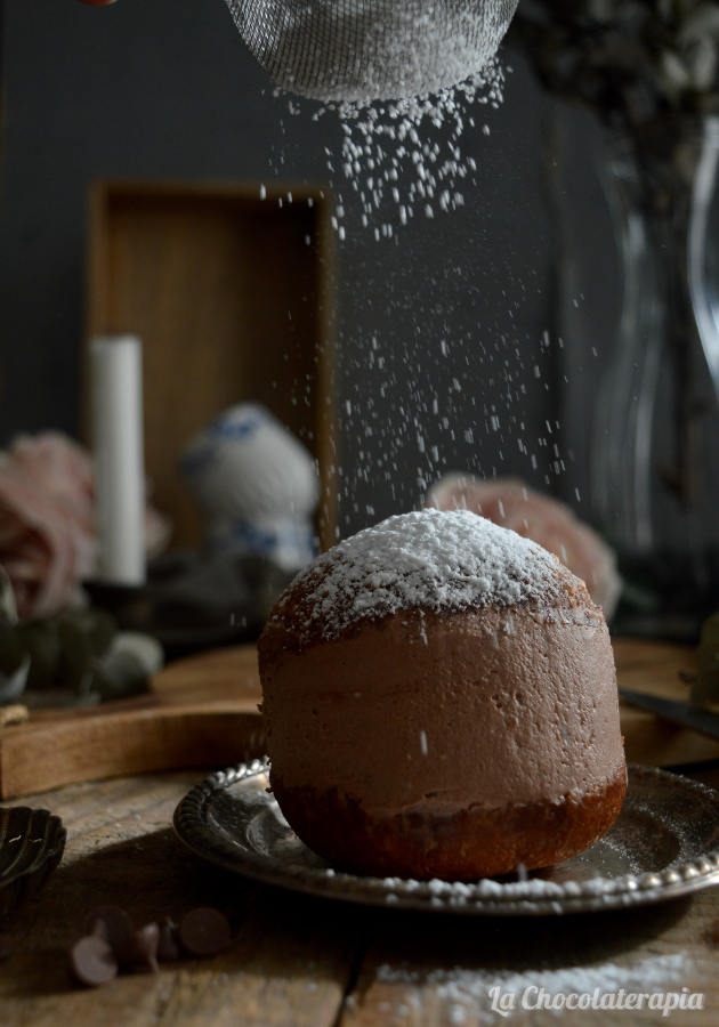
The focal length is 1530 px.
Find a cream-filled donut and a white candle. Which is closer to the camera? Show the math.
Cream-filled donut: pixel (441, 704), depth ~ 34.2 cm
White candle: pixel (118, 459), depth ~ 71.2 cm
Depths: 34.2 < 71.2
Closer to the camera: cream-filled donut
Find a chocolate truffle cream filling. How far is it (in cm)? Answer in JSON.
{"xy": [449, 709], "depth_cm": 34.2}
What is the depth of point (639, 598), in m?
0.723
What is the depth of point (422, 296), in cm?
45.2
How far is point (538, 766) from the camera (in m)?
0.343
